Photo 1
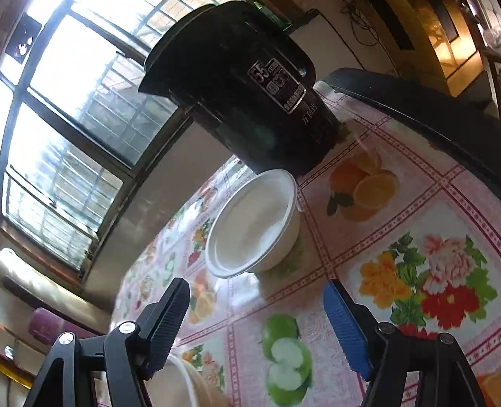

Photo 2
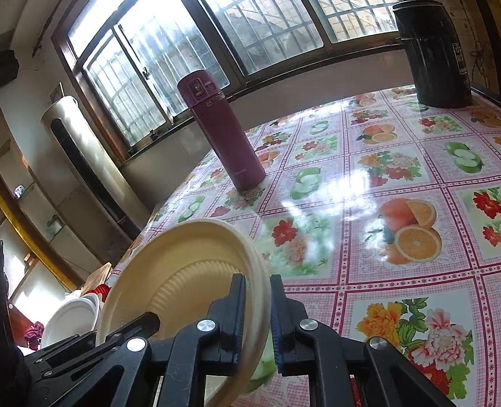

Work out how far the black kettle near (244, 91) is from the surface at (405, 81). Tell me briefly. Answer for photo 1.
Best guess: 0.209 m.

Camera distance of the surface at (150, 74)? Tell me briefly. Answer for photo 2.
It's roughly 1.486 m from the lens.

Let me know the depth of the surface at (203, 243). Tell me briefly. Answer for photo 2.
It's about 0.168 m away.

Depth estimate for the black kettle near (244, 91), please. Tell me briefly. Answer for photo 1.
I'd say 0.244 m.

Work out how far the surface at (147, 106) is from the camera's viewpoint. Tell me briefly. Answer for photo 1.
Estimated at 1.204 m.

